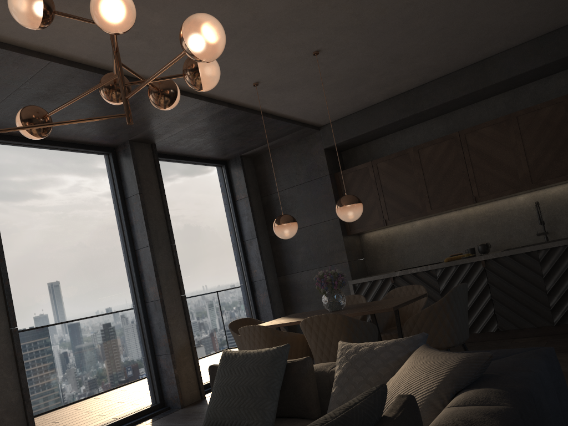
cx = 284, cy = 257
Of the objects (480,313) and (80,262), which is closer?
(80,262)

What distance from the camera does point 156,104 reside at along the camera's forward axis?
2.91 metres

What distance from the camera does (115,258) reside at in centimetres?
535

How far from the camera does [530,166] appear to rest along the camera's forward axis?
17.4 feet

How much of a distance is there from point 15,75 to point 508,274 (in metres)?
4.98

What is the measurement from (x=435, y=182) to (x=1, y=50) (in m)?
4.58

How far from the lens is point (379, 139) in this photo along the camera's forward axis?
6637 mm

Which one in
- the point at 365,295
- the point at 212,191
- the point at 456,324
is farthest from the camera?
the point at 212,191

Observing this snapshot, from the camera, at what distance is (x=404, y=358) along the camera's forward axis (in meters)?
2.38

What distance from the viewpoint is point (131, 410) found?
5141 mm

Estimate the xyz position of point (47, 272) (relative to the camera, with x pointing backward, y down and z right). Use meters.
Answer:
(-4.71, 0.14, -2.27)

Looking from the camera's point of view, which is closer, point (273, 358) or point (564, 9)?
point (273, 358)

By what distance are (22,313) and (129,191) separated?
1.75 m

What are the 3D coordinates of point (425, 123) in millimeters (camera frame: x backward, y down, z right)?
(-6266, -1713, 1806)

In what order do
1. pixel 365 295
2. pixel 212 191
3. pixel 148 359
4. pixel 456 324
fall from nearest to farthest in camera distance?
1. pixel 456 324
2. pixel 148 359
3. pixel 365 295
4. pixel 212 191

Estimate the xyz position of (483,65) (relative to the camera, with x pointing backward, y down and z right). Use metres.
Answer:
(-5.37, -2.11, 2.19)

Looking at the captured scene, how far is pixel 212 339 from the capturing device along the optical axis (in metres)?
6.28

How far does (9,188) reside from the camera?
4.57 m

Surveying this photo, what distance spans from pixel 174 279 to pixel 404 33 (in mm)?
3468

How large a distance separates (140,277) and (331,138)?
3.05 m

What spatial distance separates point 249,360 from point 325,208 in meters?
4.10

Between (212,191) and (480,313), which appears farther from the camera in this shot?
(212,191)

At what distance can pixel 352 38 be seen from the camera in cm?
423
